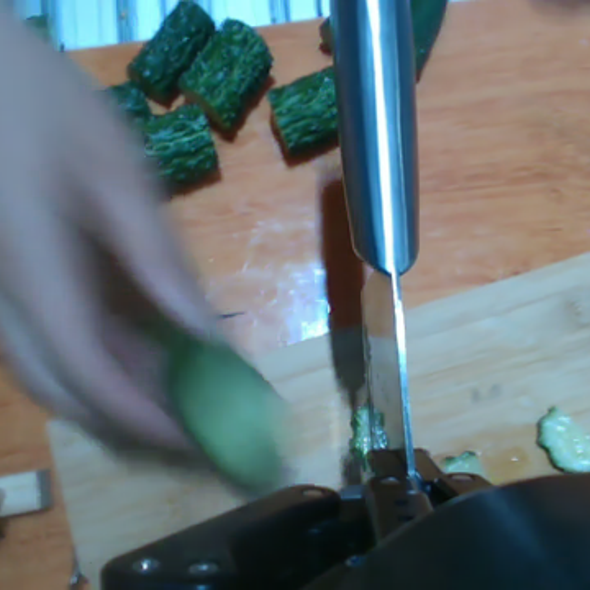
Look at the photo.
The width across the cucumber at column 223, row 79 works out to 37 millimetres.
